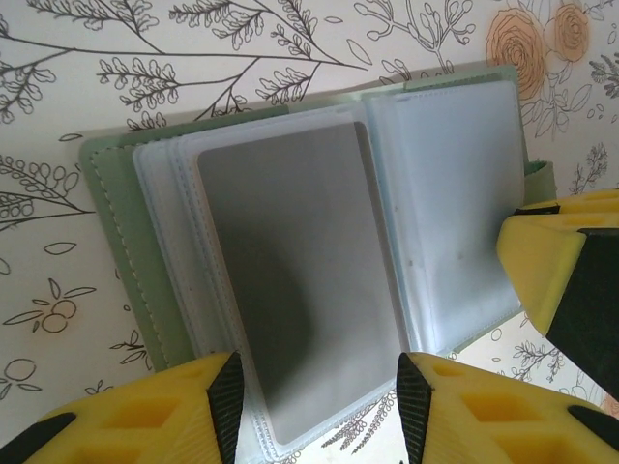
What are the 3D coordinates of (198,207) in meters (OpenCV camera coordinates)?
(-0.029, -0.006, 0.094)

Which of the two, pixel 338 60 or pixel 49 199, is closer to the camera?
pixel 49 199

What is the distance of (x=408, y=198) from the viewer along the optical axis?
0.125m

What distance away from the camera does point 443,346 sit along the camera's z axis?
0.139m

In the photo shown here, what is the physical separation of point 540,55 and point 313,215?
0.139 meters

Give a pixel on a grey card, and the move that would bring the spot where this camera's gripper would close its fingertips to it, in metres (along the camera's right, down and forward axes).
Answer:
(290,290), offset (-0.008, -0.018, 0.012)

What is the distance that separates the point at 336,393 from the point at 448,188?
79 mm

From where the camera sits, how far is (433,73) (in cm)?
14.1

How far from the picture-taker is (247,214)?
0.327 feet

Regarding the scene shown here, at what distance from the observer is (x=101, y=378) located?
9.8 centimetres

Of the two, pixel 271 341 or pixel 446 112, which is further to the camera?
pixel 446 112

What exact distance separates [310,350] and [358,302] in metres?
0.021

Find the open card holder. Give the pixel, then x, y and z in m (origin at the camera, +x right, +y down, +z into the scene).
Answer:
(106, 203), at (-0.053, -0.007, 0.096)

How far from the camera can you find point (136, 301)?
10.1 centimetres

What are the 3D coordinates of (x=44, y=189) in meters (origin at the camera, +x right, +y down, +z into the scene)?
(-0.065, -0.010, 0.090)

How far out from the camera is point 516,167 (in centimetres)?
14.9

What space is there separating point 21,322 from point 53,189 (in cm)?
3.3

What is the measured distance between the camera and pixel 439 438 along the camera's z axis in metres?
0.065
